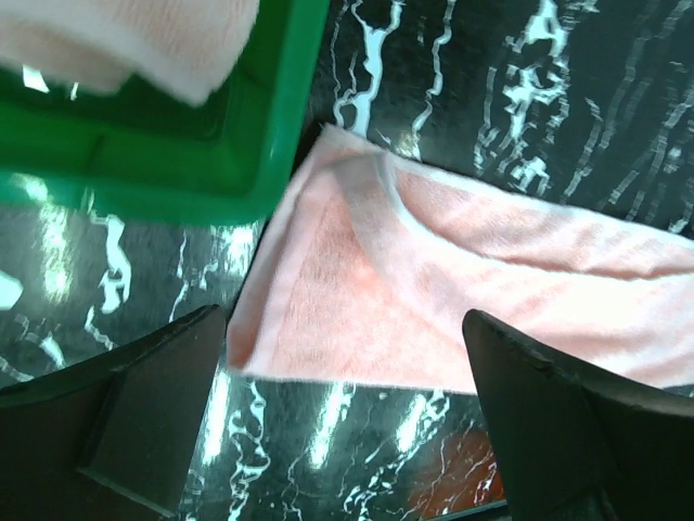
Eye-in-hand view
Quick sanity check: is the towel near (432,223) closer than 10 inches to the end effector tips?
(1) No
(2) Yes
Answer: 2
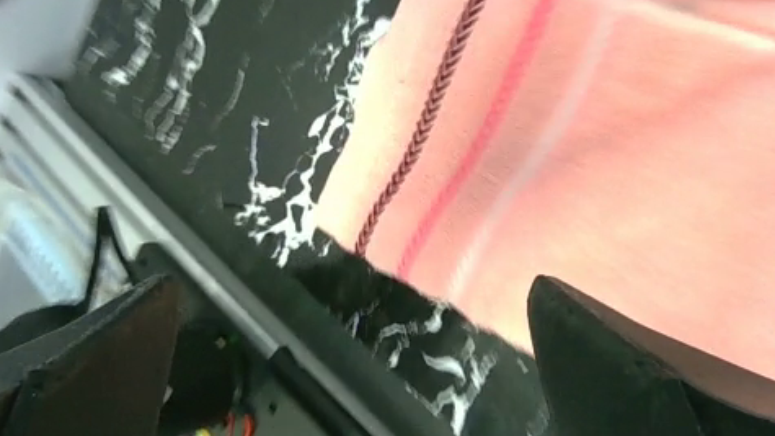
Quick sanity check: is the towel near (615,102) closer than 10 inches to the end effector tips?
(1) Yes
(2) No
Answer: 1
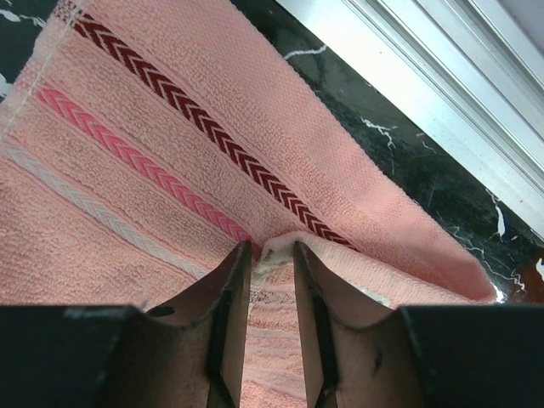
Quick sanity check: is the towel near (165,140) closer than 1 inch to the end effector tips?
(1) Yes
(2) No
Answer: 2
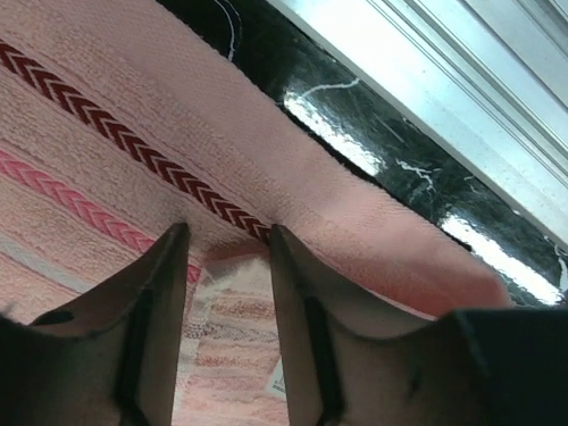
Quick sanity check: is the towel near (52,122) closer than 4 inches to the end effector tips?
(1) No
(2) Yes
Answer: 2
